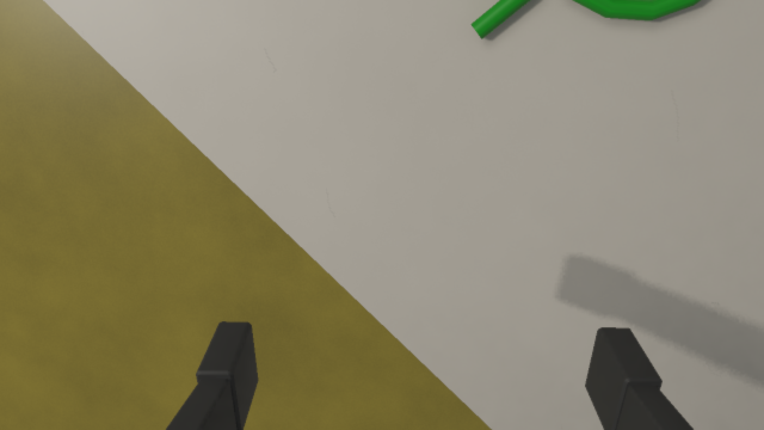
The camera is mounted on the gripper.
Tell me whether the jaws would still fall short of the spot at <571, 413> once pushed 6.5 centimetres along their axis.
yes

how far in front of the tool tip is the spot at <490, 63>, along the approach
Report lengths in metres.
0.104 metres

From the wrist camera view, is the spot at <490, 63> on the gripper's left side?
no

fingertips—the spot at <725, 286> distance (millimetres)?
155 millimetres

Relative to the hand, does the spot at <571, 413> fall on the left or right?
right

